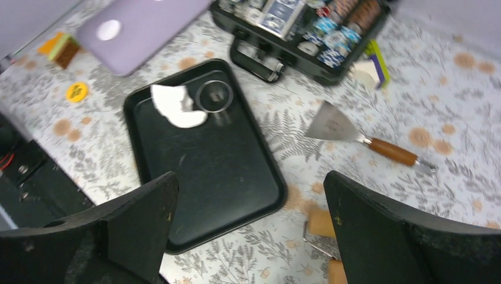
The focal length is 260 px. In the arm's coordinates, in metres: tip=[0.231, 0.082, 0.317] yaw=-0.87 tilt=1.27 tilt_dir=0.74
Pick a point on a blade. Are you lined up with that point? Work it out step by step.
Blade: at (331, 126)
Where the gripper would land if lowered straight down: (271, 224)
Gap right in the picture ~ 0.118 m
Gap up in the picture ~ 0.177 m
Picture right, in the arm's axes = (cos(yaw), sin(yaw)) = (cos(-0.87), sin(-0.87)) = (0.645, -0.764)
Picture up, in the arm's axes = (-sin(yaw), cos(yaw)) = (0.764, 0.645)
Move = gap right * picture right + gap up * picture up = 0.118 * (0.645, -0.764) + 0.177 * (0.764, 0.645) = (0.211, 0.024) m
New position = tip + move = (0.231, 0.082) + (0.211, 0.024) = (0.442, 0.106) m
Distance to move = sqrt(0.211**2 + 0.024**2) = 0.212 m
Lined up (within 0.02 m)? 0.212 >= 0.02, so no
